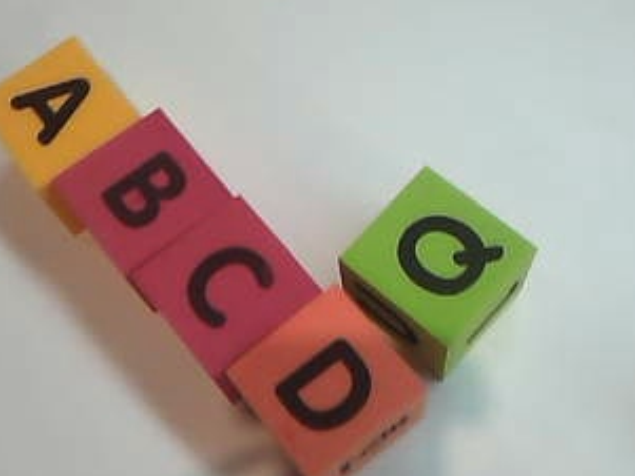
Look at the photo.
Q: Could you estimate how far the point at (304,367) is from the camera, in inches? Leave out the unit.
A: 13
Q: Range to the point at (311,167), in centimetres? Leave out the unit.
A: 42
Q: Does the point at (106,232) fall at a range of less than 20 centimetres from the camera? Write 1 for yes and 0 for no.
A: 0
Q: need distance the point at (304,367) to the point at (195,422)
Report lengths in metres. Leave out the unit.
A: 0.07
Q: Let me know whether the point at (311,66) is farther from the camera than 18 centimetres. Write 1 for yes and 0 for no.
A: 1
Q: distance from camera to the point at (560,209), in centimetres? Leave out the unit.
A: 40
